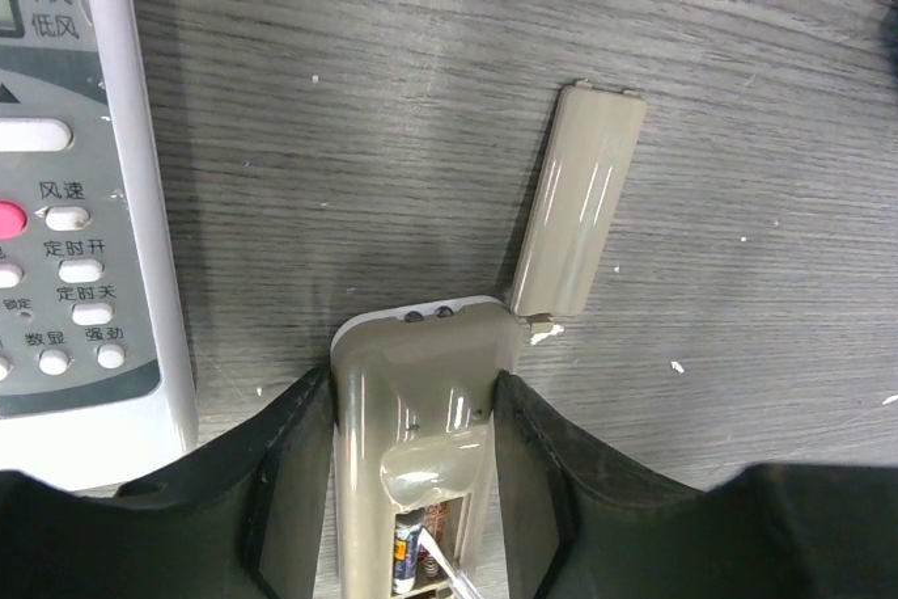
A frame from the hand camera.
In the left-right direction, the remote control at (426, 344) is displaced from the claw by 4 mm to the right.
